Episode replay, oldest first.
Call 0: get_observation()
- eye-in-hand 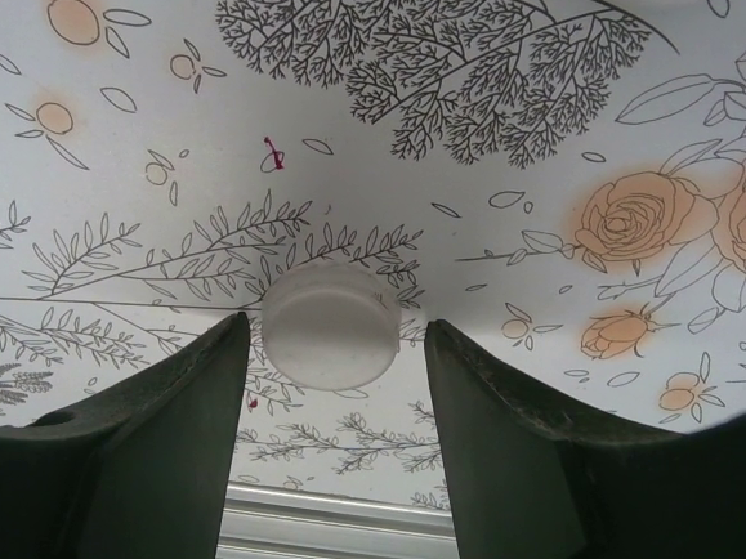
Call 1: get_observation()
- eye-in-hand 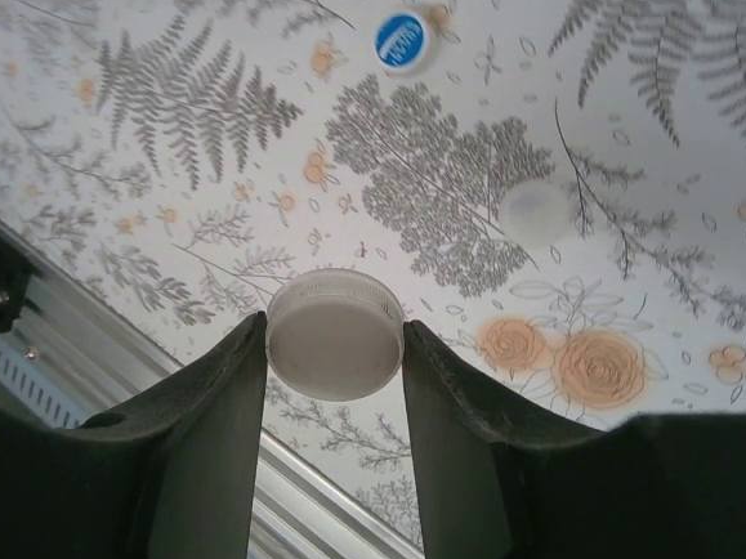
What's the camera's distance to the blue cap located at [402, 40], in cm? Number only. 24.2
